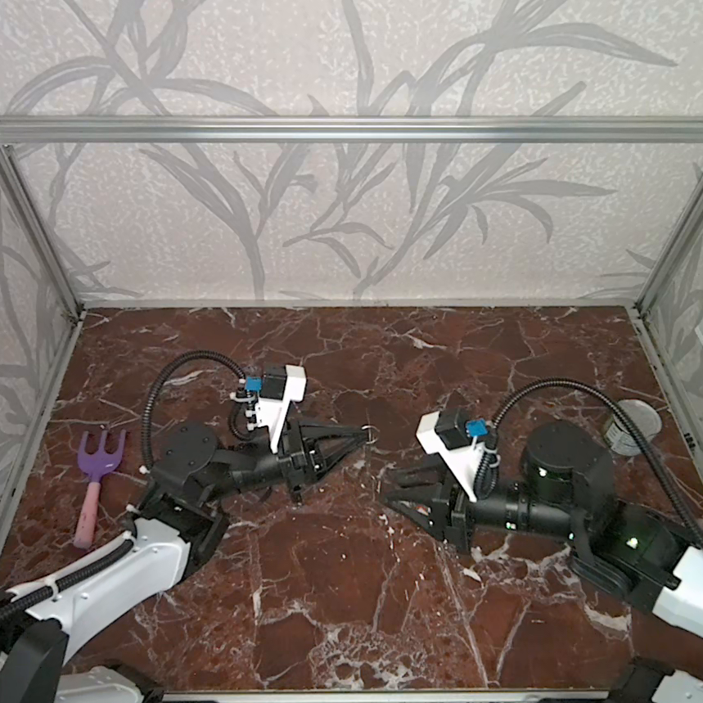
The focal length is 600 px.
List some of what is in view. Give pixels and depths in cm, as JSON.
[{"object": "purple pink toy rake", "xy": [96, 466], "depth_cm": 99.0}]
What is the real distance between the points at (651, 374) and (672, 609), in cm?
73.2
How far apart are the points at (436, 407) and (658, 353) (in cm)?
50.4
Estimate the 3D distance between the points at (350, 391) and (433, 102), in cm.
50.7
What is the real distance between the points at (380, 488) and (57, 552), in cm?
50.5
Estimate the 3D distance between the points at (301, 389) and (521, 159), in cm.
65.5
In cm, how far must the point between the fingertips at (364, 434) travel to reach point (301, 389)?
10.3
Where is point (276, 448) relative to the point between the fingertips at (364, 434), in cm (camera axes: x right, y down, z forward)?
-9.8, 1.0, -4.0
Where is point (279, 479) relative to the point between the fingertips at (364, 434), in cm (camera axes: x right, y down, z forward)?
-9.6, 4.7, -2.3
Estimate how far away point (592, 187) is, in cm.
107.6
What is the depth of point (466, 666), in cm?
81.1
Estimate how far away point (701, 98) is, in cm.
95.2
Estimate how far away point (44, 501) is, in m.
0.963
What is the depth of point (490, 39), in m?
0.881
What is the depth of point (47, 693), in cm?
44.0
